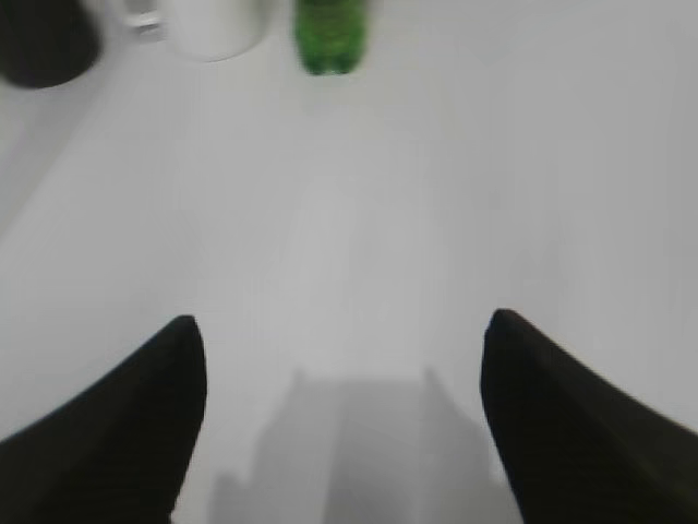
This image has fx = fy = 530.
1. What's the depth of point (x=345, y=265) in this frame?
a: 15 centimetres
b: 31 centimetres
b: 31 centimetres
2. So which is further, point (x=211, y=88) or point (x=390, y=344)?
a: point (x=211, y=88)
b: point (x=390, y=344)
a: point (x=211, y=88)
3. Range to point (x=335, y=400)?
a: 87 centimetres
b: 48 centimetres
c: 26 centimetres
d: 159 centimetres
c: 26 centimetres
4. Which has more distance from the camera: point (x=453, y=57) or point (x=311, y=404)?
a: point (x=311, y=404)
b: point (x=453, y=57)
b: point (x=453, y=57)
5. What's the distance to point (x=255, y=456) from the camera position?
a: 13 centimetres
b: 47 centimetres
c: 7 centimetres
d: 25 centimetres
d: 25 centimetres
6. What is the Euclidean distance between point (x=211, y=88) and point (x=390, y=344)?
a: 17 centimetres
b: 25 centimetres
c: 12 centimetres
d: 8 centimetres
b: 25 centimetres
